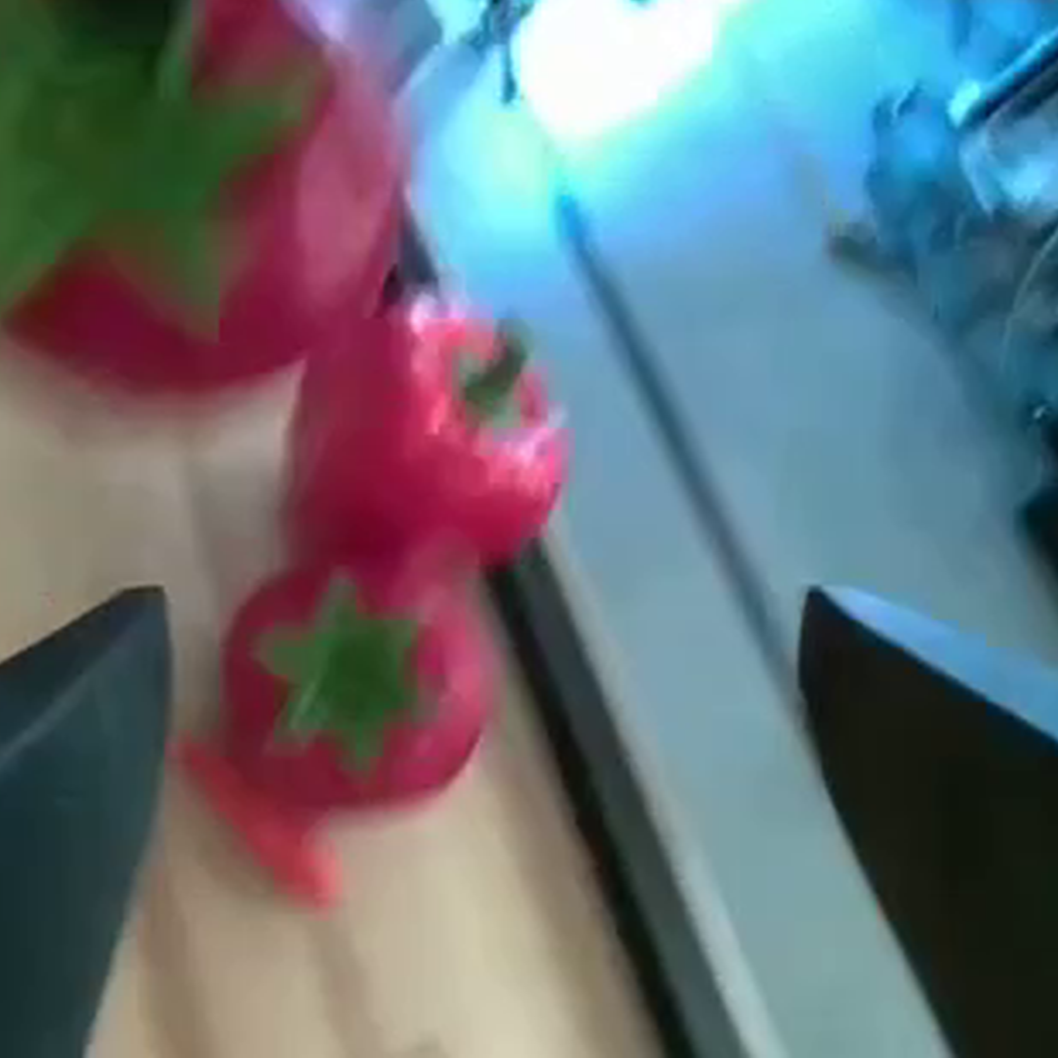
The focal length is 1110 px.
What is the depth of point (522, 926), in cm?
31.6
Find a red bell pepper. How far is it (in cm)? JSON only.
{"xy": [426, 419], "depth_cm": 29.5}
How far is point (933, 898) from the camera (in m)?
0.084
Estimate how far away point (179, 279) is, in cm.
12.3
